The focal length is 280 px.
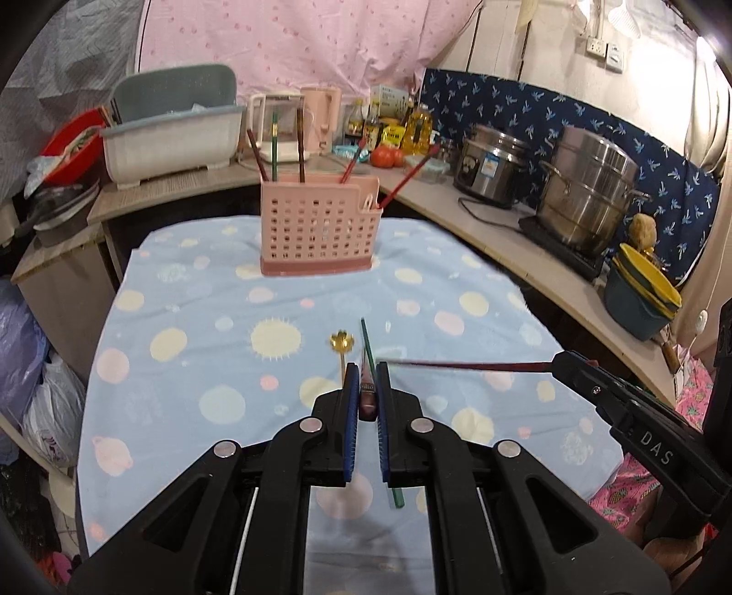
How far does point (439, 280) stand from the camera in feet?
1.590

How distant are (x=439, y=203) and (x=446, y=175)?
1.440 ft

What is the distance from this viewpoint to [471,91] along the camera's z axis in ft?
3.130

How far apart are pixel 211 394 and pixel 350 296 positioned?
0.235 meters

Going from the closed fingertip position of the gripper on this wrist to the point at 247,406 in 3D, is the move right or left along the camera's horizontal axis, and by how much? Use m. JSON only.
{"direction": "left", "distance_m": 0.117}

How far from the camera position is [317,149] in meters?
0.867

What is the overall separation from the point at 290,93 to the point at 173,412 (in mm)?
808

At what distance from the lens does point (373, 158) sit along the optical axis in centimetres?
93.9

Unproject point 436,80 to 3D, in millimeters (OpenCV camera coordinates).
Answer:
(342, -1068, 1055)

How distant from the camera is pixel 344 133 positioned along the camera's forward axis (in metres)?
1.037

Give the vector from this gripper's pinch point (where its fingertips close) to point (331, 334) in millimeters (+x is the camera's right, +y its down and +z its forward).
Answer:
(-44, 11, 213)

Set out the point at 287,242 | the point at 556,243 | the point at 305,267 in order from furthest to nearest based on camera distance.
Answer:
the point at 556,243 > the point at 305,267 > the point at 287,242

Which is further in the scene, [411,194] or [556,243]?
[411,194]

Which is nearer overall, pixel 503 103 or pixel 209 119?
pixel 209 119

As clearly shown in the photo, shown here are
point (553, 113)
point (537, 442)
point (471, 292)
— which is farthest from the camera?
point (553, 113)

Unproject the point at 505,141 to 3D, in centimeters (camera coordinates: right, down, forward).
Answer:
(44.8, -50.5, 73.1)

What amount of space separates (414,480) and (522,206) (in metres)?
1.218

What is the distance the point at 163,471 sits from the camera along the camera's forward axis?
0.165 meters

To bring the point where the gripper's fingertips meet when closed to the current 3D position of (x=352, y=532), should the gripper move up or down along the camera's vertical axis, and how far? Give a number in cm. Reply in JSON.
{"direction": "down", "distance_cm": 15.6}

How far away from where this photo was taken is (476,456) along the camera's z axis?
2.56 inches

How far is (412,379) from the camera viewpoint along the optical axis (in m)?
0.311

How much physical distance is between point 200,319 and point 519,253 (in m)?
0.657

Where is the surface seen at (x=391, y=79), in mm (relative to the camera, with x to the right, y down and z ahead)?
(118, -1046, 1058)

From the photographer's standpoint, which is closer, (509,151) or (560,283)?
(560,283)

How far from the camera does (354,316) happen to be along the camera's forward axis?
37.8 centimetres

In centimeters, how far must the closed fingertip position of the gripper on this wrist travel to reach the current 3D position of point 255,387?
18.5

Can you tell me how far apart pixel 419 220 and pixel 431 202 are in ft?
0.246
